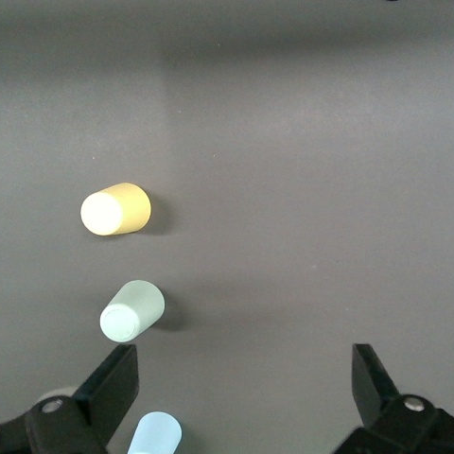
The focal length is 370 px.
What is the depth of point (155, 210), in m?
0.56
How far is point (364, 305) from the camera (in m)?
0.58
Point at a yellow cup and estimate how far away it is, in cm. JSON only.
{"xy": [117, 210], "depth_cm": 48.0}
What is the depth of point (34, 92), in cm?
53.6
